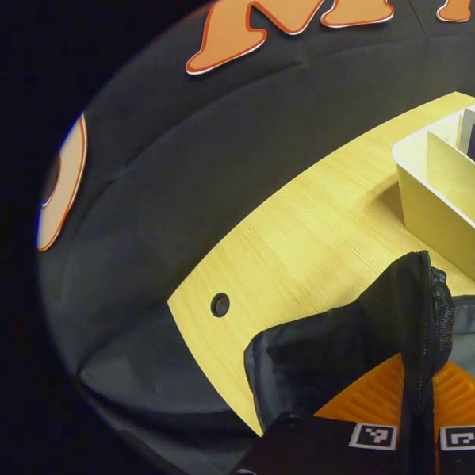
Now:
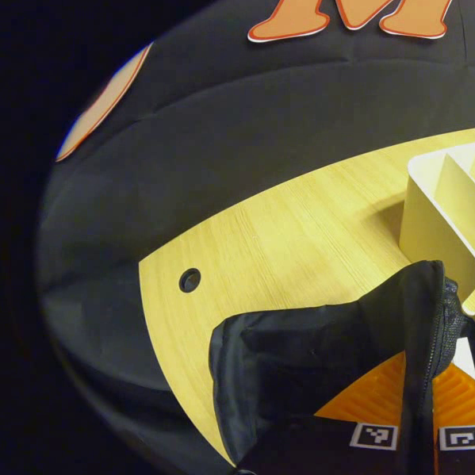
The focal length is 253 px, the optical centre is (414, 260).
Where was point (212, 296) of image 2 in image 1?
[245, 313]
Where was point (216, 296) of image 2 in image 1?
[247, 313]
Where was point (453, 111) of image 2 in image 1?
[428, 81]
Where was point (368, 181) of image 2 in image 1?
[360, 169]
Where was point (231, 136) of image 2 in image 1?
[215, 163]
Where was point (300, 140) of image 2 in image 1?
[282, 147]
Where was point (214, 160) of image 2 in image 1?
[206, 188]
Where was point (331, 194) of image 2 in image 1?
[327, 190]
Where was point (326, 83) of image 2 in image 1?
[289, 89]
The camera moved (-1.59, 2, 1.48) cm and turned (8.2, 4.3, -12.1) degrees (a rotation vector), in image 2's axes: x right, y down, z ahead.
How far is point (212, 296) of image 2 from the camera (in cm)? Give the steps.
Same point in image 1: (245, 313)
Lens distortion: too large to triangulate
Depth ≈ 34.8 cm
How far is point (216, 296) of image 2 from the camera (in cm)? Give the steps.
Same point in image 1: (247, 313)
Lens distortion: too large to triangulate
Depth ≈ 34.9 cm
